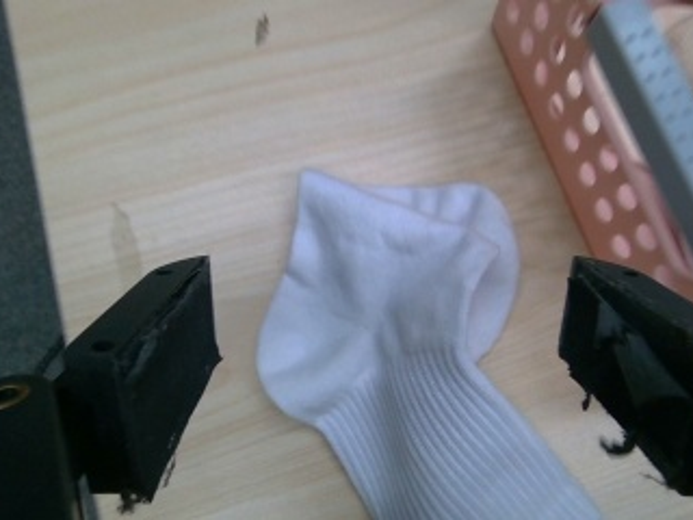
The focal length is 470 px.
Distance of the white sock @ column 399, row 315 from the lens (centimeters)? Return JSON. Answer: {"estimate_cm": 16.9}
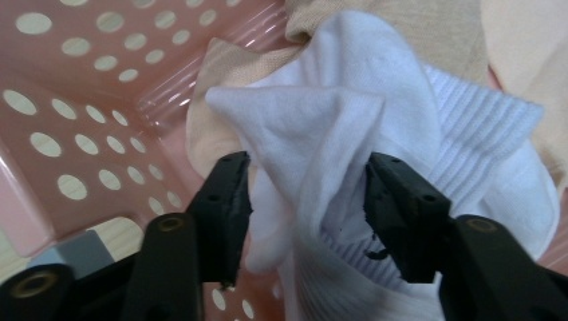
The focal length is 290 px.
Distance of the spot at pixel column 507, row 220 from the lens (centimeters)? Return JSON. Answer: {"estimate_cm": 12.3}
